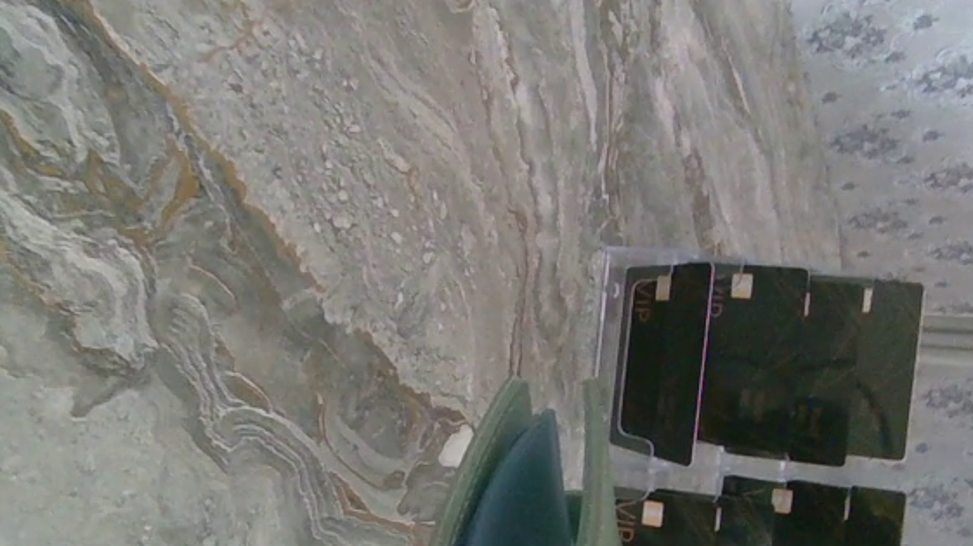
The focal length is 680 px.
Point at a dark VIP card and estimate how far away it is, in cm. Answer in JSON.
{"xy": [758, 304], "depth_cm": 31.2}
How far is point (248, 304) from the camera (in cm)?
17.6
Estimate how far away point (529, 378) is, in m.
0.277
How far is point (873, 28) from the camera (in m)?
0.482
